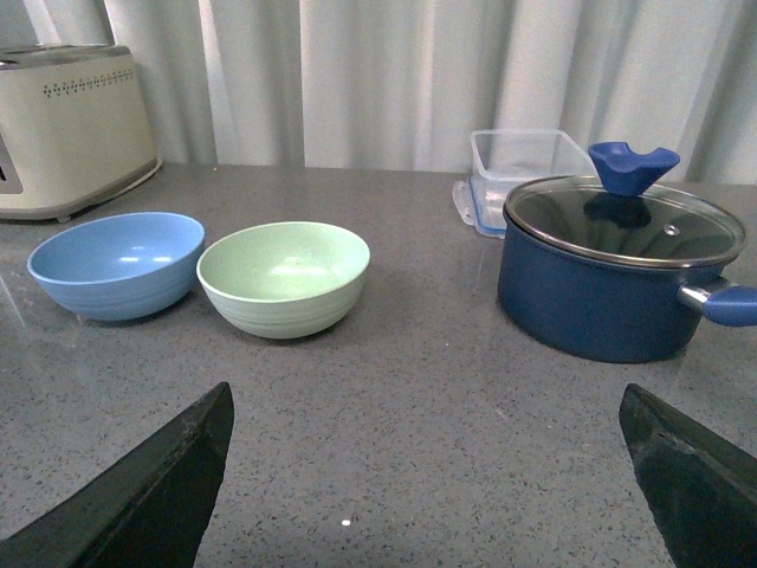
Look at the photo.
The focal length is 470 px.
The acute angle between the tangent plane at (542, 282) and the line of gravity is 4 degrees.
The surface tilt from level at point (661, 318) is 85 degrees.
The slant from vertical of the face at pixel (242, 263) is 22 degrees.
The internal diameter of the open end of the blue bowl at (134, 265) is 12.9 centimetres.
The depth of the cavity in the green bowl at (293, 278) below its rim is 5.0 centimetres.
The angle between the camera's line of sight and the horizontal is 30 degrees.
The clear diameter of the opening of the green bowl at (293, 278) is 12.7 centimetres.
